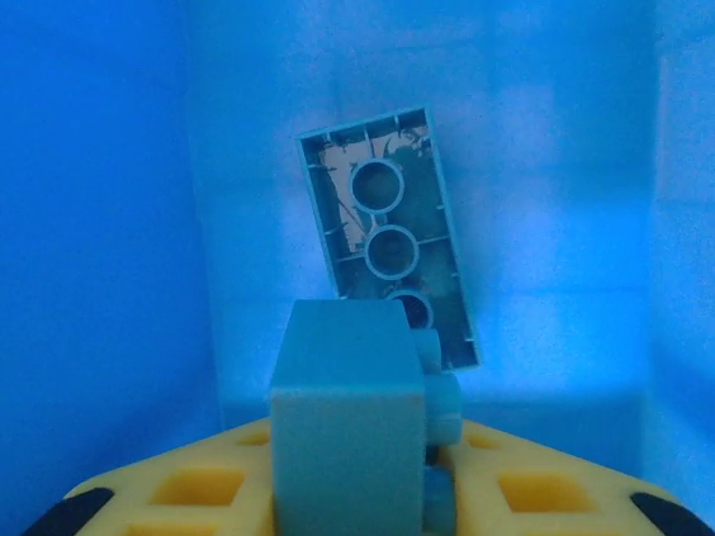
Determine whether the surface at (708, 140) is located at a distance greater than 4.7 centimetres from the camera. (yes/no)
Yes
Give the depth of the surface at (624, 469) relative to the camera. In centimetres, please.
14.4 centimetres
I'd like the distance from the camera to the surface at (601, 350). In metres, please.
0.139 metres
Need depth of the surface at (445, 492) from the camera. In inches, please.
2.7 inches
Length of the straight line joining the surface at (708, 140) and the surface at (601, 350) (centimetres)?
6.1 centimetres
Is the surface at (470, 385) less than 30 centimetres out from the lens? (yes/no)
Yes
